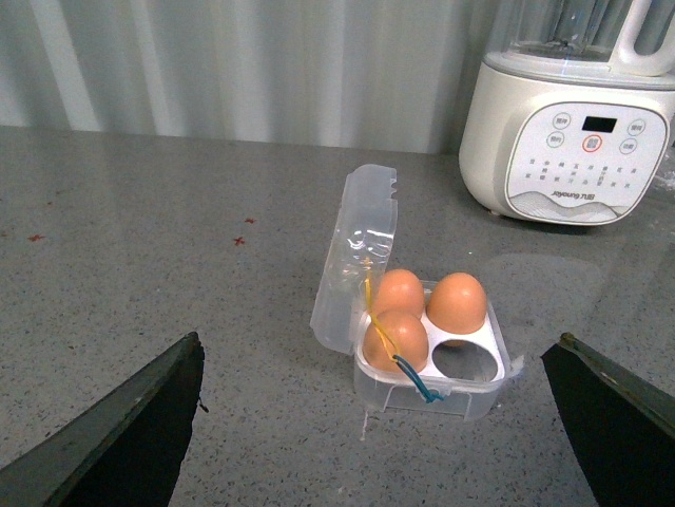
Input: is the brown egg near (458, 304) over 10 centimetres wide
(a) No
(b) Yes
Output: a
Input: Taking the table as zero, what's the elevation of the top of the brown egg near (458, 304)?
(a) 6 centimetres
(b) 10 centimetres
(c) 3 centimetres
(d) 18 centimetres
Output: a
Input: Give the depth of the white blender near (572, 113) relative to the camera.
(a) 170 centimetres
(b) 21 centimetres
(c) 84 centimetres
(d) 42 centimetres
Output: d
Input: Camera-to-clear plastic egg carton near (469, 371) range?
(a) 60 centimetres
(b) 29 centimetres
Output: b
